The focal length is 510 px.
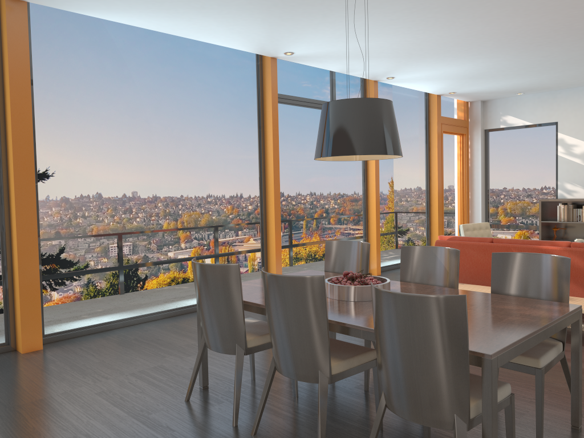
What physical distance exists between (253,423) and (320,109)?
531 cm

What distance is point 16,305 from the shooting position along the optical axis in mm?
4581

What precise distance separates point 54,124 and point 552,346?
15.0ft

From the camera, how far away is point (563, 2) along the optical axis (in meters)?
4.84

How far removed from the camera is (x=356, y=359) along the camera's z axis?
9.16 feet

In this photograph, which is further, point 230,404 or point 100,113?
point 100,113

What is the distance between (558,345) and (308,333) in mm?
1487

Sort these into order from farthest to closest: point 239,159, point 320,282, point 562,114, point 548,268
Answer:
1. point 562,114
2. point 239,159
3. point 548,268
4. point 320,282

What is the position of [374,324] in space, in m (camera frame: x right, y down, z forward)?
(0.38, 0.51, 2.33)

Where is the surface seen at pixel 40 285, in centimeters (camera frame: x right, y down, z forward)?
(-238, 67, 479)

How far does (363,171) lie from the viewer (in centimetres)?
825

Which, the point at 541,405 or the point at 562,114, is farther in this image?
the point at 562,114

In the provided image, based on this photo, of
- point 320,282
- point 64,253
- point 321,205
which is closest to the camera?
point 320,282

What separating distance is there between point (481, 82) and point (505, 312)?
665 centimetres

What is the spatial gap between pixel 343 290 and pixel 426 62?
4.91m

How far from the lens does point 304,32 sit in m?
5.58

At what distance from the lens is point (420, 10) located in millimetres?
4973

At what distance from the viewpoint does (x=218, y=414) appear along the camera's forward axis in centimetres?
319

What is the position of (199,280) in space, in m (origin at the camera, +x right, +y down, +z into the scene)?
(-0.58, 0.41, 3.18)

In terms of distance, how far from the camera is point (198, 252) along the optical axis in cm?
606

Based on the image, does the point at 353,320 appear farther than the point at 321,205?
No

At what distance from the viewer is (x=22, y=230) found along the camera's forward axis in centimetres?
452

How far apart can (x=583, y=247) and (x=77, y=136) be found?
5023 millimetres
